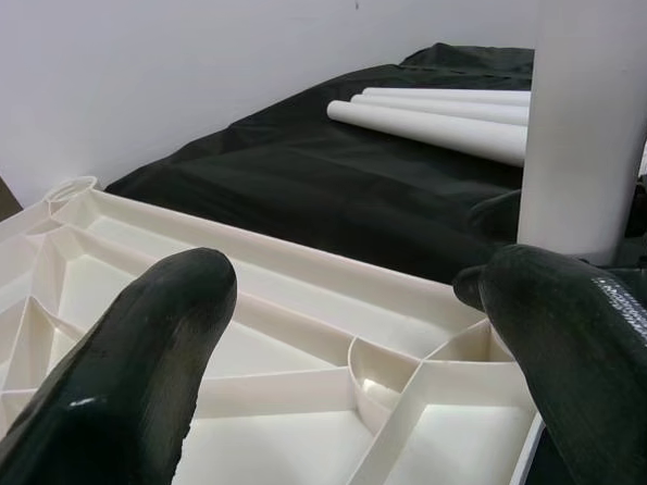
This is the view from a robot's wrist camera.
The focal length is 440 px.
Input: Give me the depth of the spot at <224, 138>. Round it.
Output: 55 centimeters
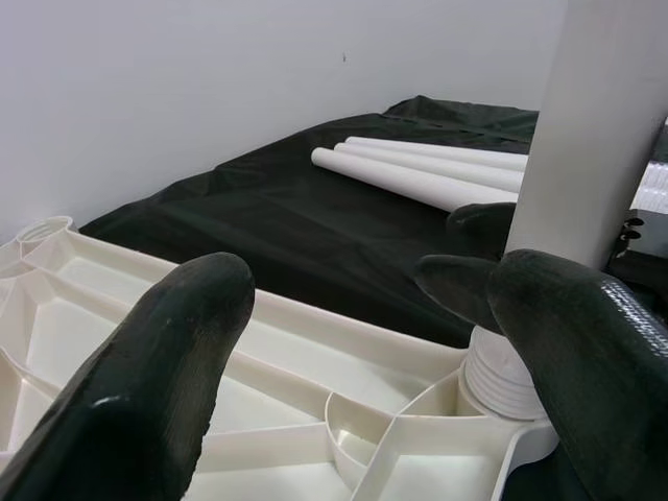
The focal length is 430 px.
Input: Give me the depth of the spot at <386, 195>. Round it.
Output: 48 centimeters
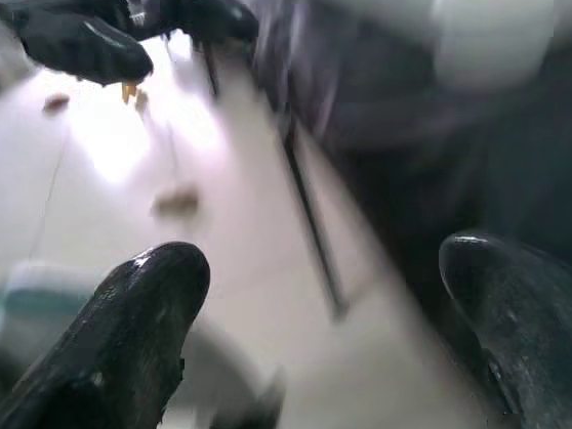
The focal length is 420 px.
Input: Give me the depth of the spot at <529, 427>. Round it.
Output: 7 centimeters
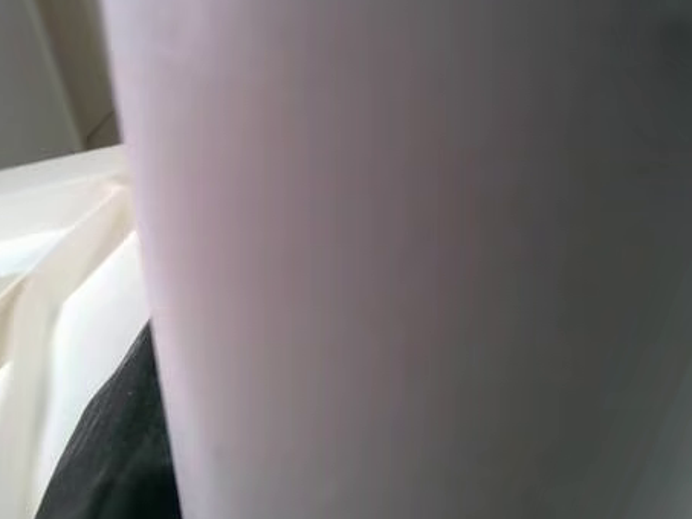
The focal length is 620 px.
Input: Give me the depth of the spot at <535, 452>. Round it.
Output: 6 centimeters
